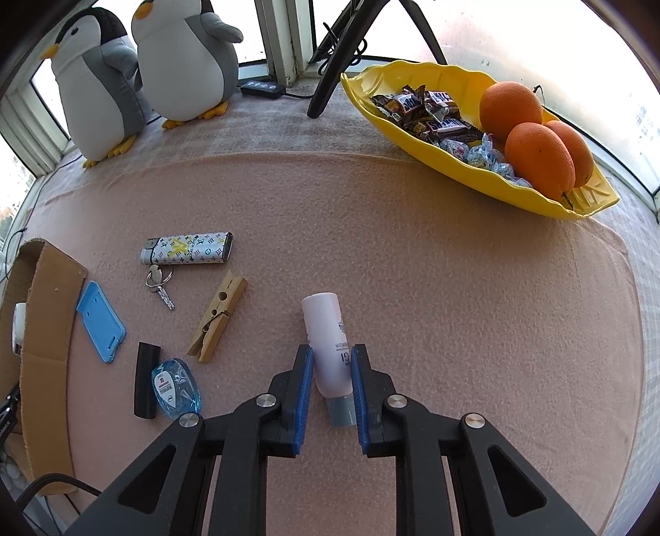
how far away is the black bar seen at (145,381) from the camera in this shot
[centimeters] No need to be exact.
Roughly 12 centimeters
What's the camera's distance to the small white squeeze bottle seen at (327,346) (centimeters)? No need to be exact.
Roughly 12 centimeters
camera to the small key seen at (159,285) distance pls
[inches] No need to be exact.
Roughly 6 inches
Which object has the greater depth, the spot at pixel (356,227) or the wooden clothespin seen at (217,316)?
The spot at pixel (356,227)
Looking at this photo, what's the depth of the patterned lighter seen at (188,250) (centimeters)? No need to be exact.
Roughly 16 centimeters
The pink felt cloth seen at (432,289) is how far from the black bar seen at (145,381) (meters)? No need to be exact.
Roughly 0.20 meters
